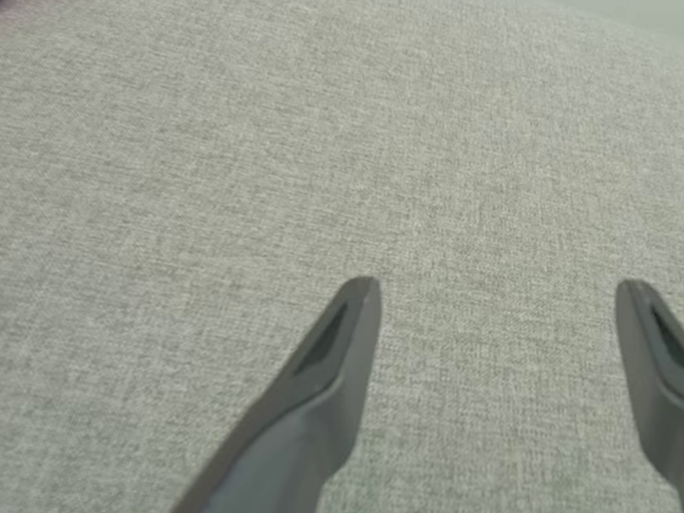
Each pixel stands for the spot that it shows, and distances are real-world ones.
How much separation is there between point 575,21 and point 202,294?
26.4 cm

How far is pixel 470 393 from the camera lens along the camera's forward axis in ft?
0.480

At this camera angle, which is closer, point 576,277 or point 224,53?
point 576,277

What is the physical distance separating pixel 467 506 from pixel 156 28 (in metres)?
0.200

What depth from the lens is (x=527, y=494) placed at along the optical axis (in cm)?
13.2

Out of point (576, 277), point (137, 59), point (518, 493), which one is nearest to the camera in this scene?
point (518, 493)

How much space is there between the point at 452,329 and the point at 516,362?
2.0 cm

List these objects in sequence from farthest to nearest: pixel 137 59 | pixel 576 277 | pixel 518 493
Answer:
pixel 137 59, pixel 576 277, pixel 518 493

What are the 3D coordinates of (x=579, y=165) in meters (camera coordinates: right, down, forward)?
(0.089, -0.035, 0.210)

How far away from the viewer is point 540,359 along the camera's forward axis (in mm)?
154

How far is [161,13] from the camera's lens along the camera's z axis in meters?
0.244

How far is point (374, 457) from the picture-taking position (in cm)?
13.6

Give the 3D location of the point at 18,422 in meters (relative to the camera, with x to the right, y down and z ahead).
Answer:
(-0.066, 0.035, 0.138)

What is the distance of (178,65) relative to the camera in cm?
22.2

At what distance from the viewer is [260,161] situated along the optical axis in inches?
7.64

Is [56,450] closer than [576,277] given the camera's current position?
Yes

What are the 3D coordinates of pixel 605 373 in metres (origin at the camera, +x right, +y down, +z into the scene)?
(0.072, 0.032, 0.152)

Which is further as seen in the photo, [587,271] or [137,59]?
[137,59]

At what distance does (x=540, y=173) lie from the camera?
205 millimetres

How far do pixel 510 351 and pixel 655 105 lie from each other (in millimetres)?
168

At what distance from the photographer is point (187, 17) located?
24.4cm

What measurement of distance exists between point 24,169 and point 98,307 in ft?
0.173

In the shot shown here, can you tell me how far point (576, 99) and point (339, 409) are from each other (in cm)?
21.0
